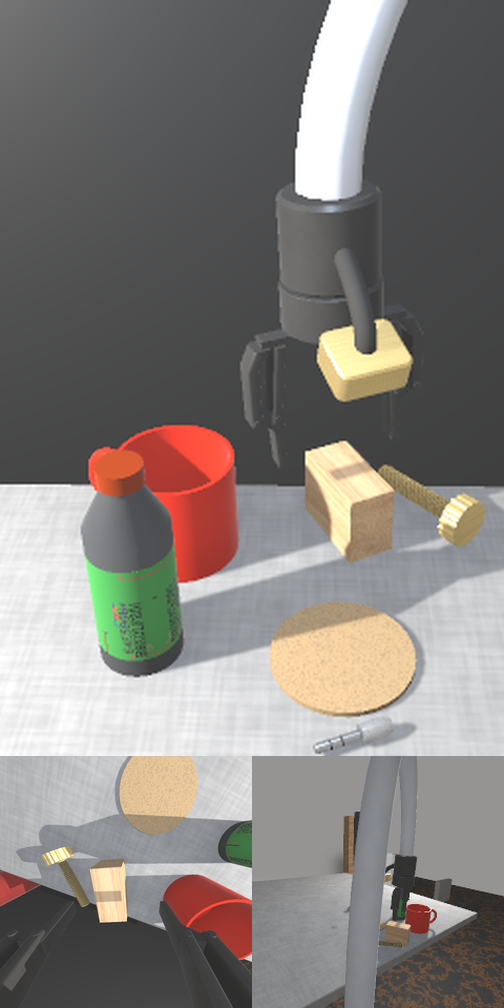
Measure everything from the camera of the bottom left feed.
- Up/down (gripper camera) from the gripper's centerline to the mug at (217,919): down
- TCP to the block at (110,890) along tool axis (inches): 1.0
- lateral correction for the bolt at (68,872) (inches; count left as positive): +3.0
- gripper tip distance to the coaster at (158,792) (inches): 5.9
